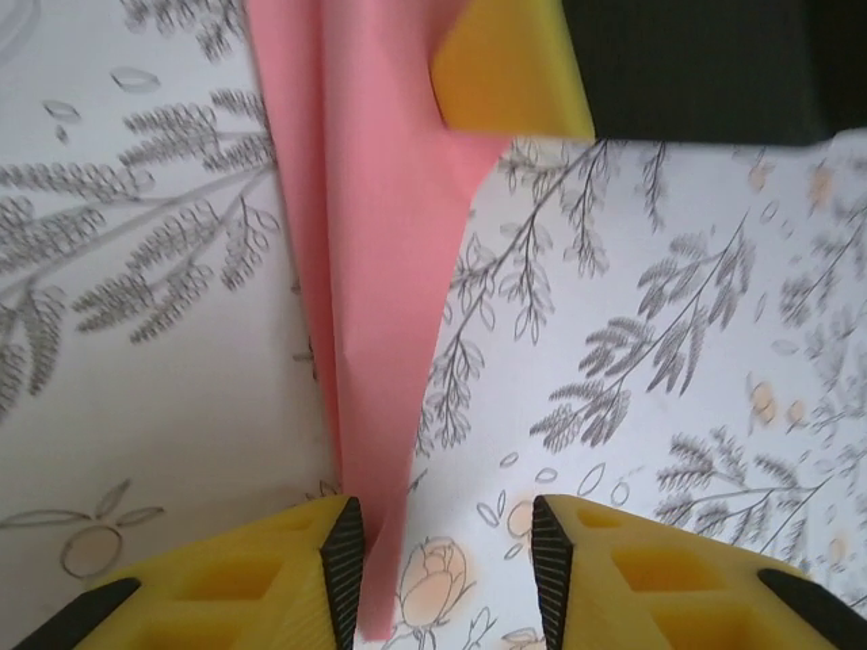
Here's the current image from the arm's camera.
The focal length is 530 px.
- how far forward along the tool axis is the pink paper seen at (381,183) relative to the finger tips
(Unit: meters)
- 0.04 m.
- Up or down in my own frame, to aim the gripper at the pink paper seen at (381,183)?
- Up.
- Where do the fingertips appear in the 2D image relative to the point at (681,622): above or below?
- Above.
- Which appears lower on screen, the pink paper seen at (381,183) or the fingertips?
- The fingertips.
